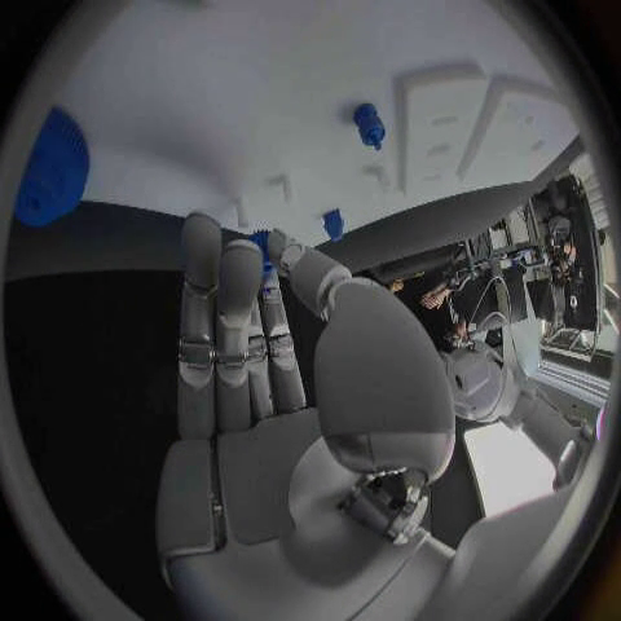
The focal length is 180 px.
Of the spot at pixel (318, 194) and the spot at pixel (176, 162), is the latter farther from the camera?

no

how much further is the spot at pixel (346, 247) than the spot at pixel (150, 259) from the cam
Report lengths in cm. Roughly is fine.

17 centimetres

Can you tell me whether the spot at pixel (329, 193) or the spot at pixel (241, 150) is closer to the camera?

the spot at pixel (241, 150)

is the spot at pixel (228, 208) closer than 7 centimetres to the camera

no

